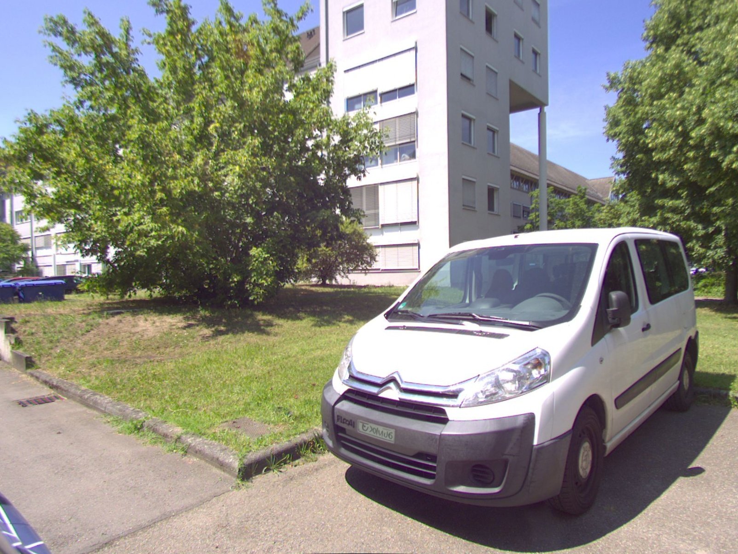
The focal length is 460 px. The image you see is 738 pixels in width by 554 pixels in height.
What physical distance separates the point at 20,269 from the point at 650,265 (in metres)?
62.5

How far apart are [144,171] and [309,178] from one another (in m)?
3.67

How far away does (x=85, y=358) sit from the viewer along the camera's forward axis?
302 inches

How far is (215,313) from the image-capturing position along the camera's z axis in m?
9.98

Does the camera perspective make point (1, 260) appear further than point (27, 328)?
Yes

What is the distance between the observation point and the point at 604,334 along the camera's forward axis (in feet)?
9.96

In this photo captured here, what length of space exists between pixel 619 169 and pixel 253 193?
15.4 metres

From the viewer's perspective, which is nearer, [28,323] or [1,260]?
[28,323]

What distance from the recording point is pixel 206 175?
33.7 feet

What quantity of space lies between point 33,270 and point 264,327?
5223cm

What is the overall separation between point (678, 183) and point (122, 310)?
55.8ft

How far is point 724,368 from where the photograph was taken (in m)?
6.26

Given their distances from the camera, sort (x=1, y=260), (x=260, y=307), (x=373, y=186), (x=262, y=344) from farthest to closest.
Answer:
(x=1, y=260) > (x=373, y=186) > (x=260, y=307) > (x=262, y=344)

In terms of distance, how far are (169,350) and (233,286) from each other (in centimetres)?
264

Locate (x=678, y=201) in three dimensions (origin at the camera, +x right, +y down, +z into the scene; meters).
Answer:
(9.95, -2.37, 14.97)

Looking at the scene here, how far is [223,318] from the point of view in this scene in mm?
9667

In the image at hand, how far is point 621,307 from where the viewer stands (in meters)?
3.16

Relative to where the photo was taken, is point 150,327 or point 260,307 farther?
point 260,307

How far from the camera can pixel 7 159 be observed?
1035cm

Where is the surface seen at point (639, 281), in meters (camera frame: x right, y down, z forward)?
(2.18, 0.04, 3.76)

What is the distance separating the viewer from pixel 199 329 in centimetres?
875

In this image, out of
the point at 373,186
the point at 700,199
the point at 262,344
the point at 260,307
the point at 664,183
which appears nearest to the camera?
the point at 262,344

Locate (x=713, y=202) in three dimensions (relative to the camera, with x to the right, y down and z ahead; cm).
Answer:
(1088, -230, 1472)
